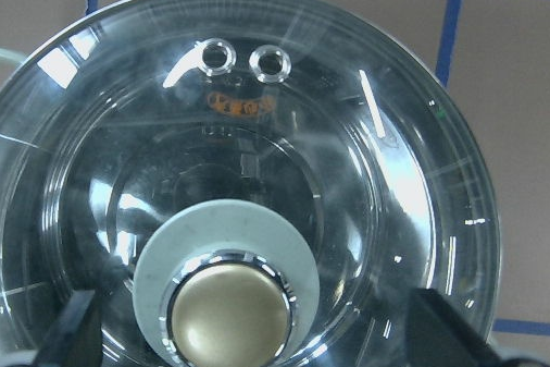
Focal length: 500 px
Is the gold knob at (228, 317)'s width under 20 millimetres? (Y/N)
N

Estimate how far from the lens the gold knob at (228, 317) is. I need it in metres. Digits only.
0.147

